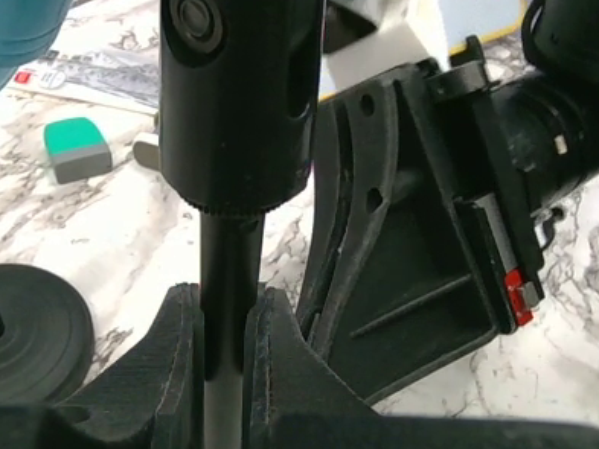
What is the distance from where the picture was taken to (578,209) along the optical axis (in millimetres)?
509

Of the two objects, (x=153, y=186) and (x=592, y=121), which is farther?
(x=153, y=186)

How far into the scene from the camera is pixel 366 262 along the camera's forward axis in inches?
8.06

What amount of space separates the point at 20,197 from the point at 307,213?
213mm

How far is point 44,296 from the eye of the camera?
1.167 ft

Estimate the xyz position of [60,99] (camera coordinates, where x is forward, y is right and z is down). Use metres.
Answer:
(0.503, -0.207, -0.108)

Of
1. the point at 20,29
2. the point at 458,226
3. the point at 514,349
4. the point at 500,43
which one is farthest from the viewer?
the point at 500,43

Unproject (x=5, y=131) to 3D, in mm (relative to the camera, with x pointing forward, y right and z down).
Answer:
(469, -239, -75)

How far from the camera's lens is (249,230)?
10.3 cm

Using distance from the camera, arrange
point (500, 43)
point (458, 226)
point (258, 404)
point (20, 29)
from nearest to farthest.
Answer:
point (258, 404) → point (20, 29) → point (458, 226) → point (500, 43)

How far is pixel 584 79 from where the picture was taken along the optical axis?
9.31 inches

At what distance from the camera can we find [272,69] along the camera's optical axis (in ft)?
0.256

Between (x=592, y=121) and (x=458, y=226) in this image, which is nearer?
(x=458, y=226)

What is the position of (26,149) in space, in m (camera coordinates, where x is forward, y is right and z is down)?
(0.459, -0.216, -0.059)

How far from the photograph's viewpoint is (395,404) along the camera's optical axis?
364mm

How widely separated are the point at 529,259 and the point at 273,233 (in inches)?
9.72

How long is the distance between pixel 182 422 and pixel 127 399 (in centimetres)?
1.4

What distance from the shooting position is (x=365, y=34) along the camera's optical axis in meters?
0.230

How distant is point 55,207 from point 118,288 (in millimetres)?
88

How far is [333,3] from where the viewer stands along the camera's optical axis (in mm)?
223

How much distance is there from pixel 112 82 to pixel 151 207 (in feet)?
0.505

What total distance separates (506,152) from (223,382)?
0.443 feet

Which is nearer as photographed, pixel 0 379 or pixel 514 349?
pixel 0 379
